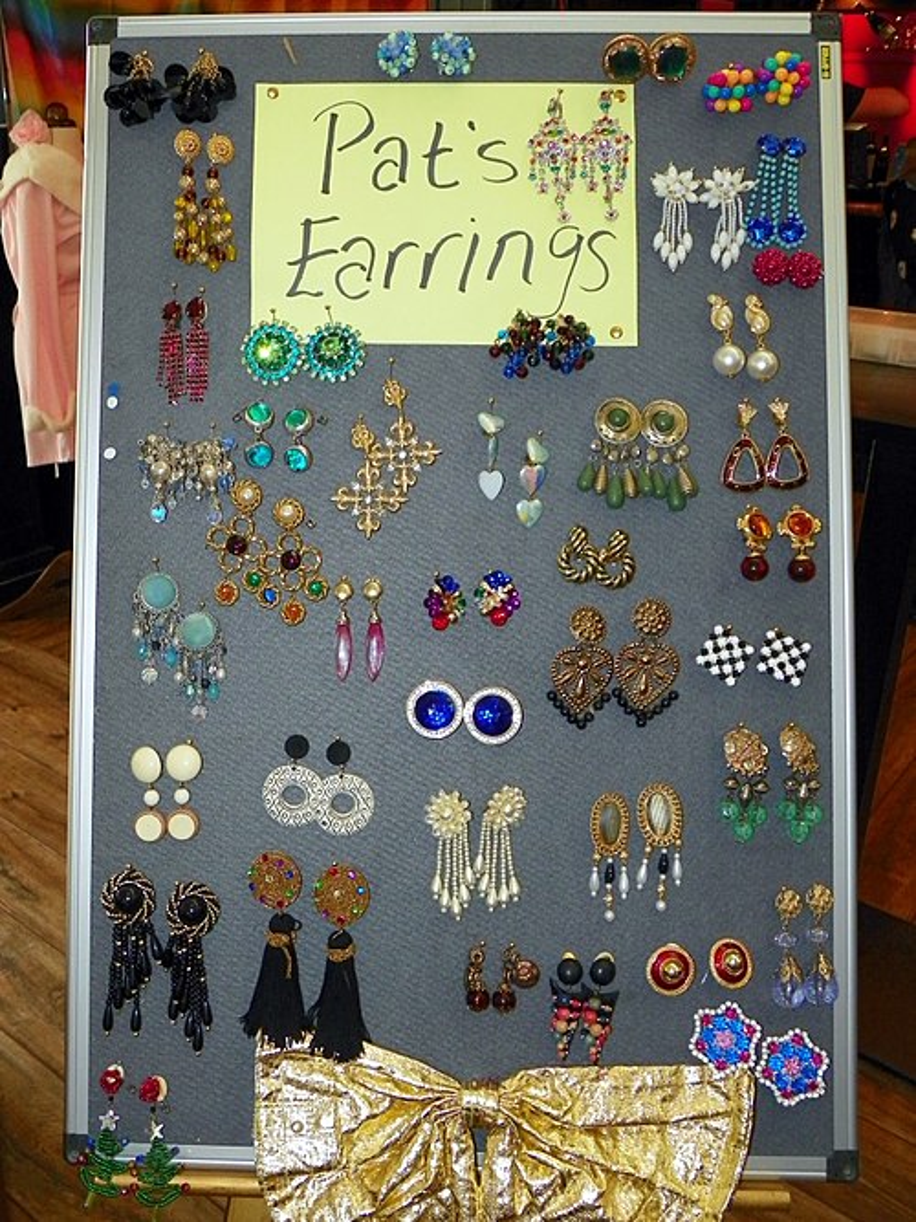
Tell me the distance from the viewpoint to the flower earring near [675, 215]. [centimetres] The depth is 111.8 cm.
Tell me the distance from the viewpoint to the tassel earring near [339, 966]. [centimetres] The depth is 114.1 cm.
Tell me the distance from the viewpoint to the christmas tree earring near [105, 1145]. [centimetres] The depth is 114.5 cm.
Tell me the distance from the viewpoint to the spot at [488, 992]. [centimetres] The depth is 114.6 cm.
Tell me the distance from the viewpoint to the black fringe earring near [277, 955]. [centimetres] The depth is 114.1 cm.
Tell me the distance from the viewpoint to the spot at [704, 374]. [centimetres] The depth is 112.5 cm.
